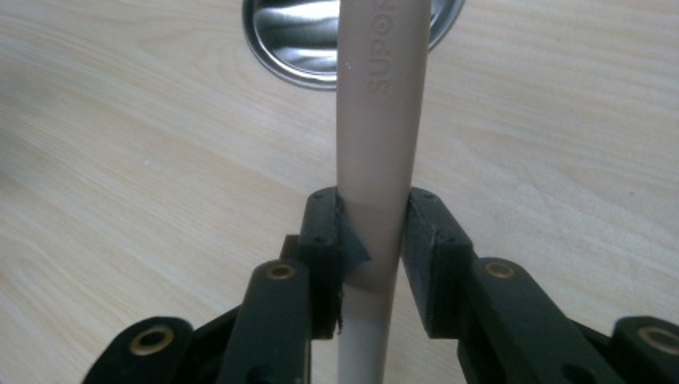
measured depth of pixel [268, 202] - 20.7 centimetres.
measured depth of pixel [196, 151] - 22.8 centimetres.
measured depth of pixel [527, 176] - 17.2 centimetres.
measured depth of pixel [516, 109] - 18.0 centimetres.
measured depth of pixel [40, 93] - 28.2 centimetres.
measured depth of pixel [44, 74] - 28.5 centimetres.
